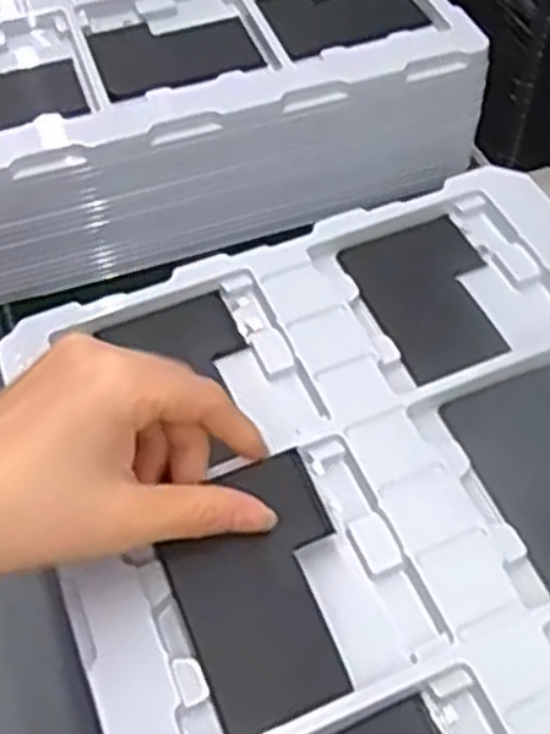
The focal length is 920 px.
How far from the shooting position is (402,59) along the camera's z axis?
479 millimetres

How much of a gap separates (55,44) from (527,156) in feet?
0.94

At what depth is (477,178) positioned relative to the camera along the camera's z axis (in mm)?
469

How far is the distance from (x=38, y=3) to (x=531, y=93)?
28.9 centimetres

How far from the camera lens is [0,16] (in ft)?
1.68

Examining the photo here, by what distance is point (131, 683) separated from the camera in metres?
0.34

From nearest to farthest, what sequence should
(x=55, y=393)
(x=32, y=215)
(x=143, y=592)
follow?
1. (x=55, y=393)
2. (x=143, y=592)
3. (x=32, y=215)

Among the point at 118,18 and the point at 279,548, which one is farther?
the point at 118,18

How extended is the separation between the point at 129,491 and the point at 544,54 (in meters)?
0.34

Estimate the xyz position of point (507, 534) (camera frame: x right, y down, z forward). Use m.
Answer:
(0.089, 0.064, 0.367)

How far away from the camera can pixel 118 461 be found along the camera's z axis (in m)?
0.32

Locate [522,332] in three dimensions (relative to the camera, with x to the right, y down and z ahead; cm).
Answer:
(11.1, -1.6, 41.8)

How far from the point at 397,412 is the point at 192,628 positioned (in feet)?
0.40

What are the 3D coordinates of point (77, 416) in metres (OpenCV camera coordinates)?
(-0.067, 0.016, 0.315)

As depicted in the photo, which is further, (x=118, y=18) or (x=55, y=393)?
(x=118, y=18)

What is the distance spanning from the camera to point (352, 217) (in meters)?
0.46

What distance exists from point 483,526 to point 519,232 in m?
0.16

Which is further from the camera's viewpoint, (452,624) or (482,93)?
(482,93)

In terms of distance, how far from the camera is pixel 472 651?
0.34 metres

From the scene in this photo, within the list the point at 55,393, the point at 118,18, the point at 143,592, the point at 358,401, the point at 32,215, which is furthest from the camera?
the point at 118,18

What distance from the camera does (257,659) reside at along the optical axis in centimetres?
33.9

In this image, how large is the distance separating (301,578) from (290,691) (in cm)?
3.8

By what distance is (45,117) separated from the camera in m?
0.45
